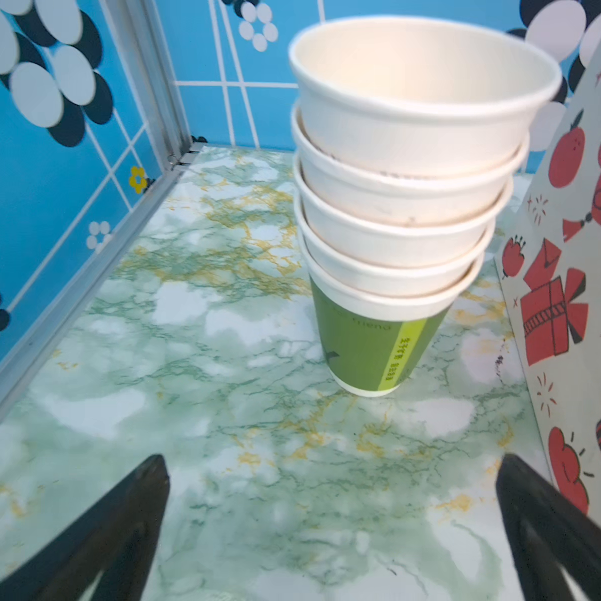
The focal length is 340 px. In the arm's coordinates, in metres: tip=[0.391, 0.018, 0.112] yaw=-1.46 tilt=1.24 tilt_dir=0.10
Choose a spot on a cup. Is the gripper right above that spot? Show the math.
Cup: pixel (461, 109)
Going straight down, the gripper lands at: (322, 545)
Gap right in the picture ≈ 0.033 m
Gap up in the picture ≈ 0.058 m
Picture right, in the arm's axes = (cos(yaw), sin(yaw)) = (cos(-1.46), sin(-1.46)) = (0.111, -0.994)
Picture up, in the arm's axes = (-sin(yaw), cos(yaw)) = (0.994, 0.111)
Move = gap right × picture right + gap up × picture up = 0.033 × (0.111, -0.994) + 0.058 × (0.994, 0.111) = (0.061, -0.026) m
New position = tip + move = (0.391, 0.018) + (0.061, -0.026) = (0.452, -0.008) m
Length of the move = √(0.061² + (-0.026)²) = 0.066 m
Lined up (within 0.02 m)? 0.066 ≥ 0.02, so no
